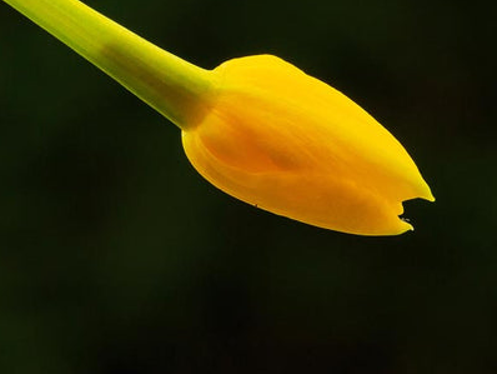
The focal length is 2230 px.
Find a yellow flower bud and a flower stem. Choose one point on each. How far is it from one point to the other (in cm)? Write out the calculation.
Yellow flower bud: pixel (301, 150), depth ≈ 15.2 cm
Flower stem: pixel (56, 10), depth ≈ 15.8 cm
Difference across the image ≈ 1.9 cm
Depth difference = 15.8 − 15.2 = 0.6 cm
Straight-line distance = √(difference across the image² + depth difference²) = √(1.9² + 0.6²) = 2.0 cm
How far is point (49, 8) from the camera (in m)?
0.158
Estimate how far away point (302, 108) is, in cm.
15.5
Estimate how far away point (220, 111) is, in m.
0.156
